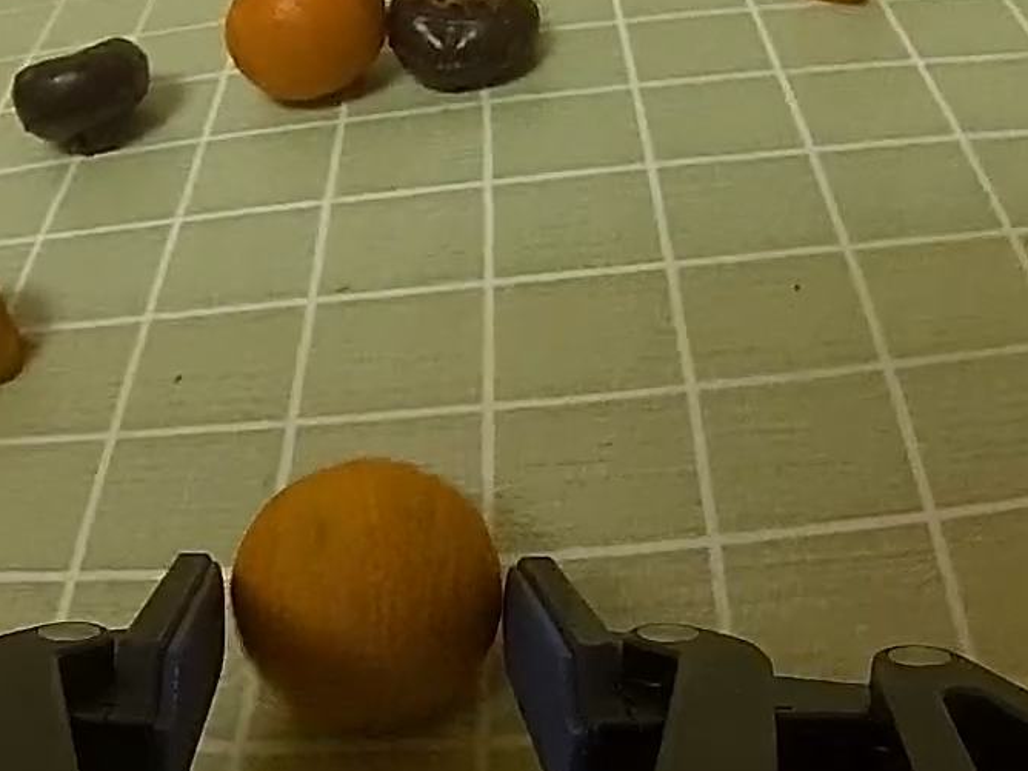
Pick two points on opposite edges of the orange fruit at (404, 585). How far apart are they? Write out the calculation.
Actual span ≈ 3.2 cm
Endpoints: (242, 640), (496, 555)
Span in pixels = √((496 − 242)² + (640 − 555)²) = 268 px
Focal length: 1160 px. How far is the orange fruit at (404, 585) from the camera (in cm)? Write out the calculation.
Depth = focal length × actual span / span in pixels = 1160 × 3.2 / 268 = 13.9 cm
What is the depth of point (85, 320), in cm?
25.4
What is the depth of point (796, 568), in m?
0.170
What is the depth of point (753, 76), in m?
0.271
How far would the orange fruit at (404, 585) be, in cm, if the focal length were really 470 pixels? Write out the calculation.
Depth = focal length × actual span / span in pixels = 470 × 3.2 / 268 = 5.6 cm
